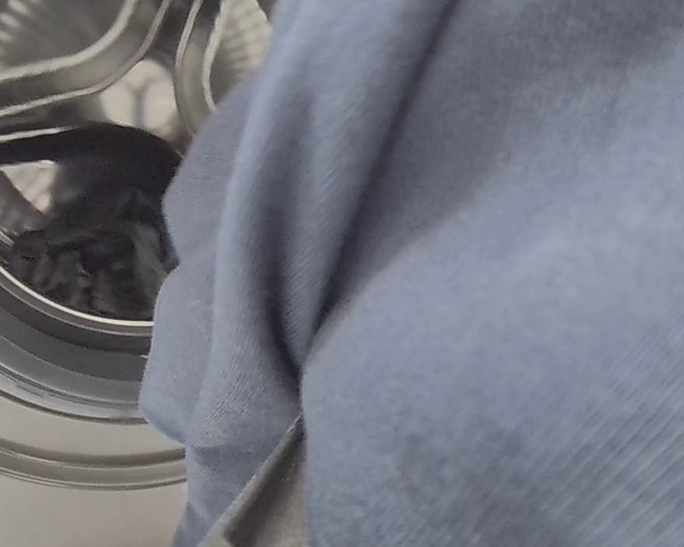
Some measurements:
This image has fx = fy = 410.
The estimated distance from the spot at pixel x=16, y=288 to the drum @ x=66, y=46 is twenty-seven centimetres.
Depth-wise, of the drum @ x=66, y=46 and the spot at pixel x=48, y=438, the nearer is the spot at pixel x=48, y=438.
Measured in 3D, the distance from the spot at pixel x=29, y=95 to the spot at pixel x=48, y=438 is thirty-three centimetres.
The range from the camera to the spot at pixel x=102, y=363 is twenty-four centimetres.
